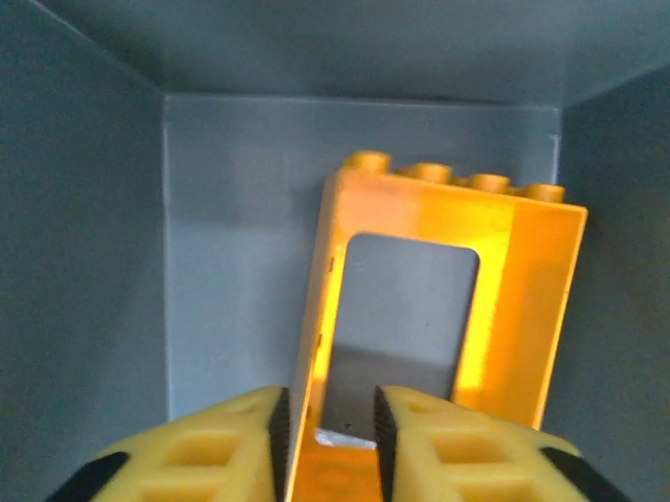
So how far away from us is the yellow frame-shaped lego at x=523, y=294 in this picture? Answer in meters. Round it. Roughly 0.12 m from the viewpoint.
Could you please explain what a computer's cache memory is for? Cache memory keeps frequently used data close to the processor so it can be reached more quickly.
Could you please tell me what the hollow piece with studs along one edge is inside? A grey box-like container
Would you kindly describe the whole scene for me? The view looks down into a plain grey container with smooth walls. A yellow-orange, frame-shaped toy brick with a row of studs along its top edge lies inside, towards the right. Two yellow gripper fingers with dark tips reach in from the bottom of the view.
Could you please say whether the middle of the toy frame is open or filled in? The middle of the frame is open, and the grey surface behind it shows through.
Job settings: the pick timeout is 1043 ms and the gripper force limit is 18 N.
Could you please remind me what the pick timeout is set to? 1043 ms
